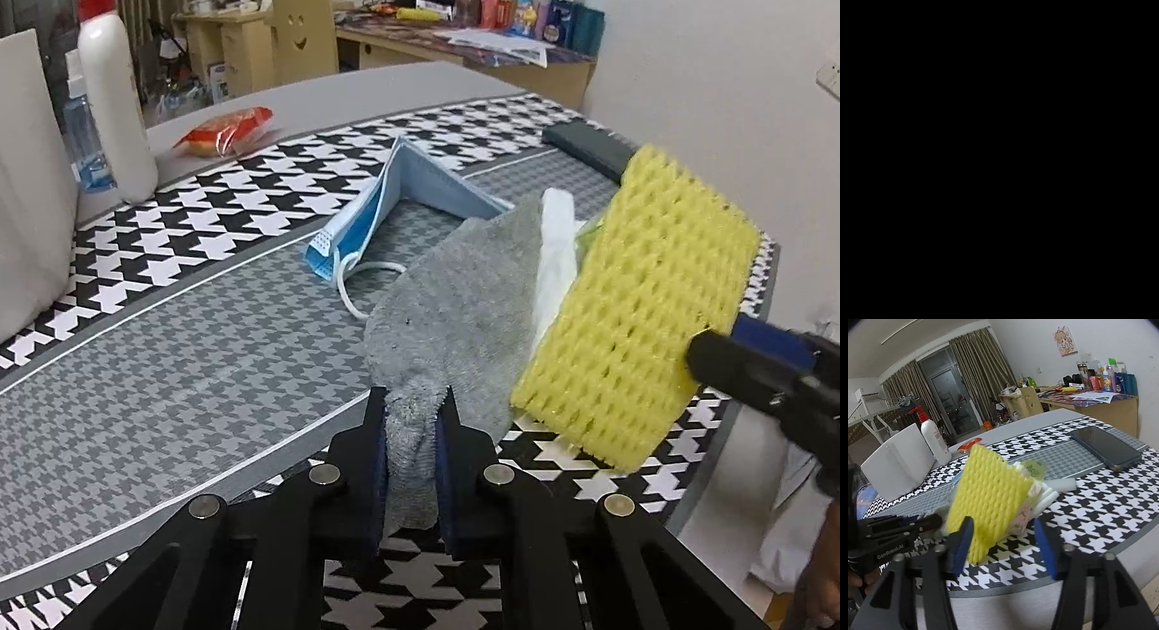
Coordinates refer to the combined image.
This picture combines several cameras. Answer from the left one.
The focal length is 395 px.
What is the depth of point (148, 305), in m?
0.176
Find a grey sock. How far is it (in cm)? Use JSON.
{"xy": [458, 300], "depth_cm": 13.9}
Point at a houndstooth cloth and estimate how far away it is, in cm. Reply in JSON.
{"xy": [164, 356], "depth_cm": 15.7}
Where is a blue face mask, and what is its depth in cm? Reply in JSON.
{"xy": [381, 210], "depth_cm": 19.2}
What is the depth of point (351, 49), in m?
0.900
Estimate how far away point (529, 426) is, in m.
0.148
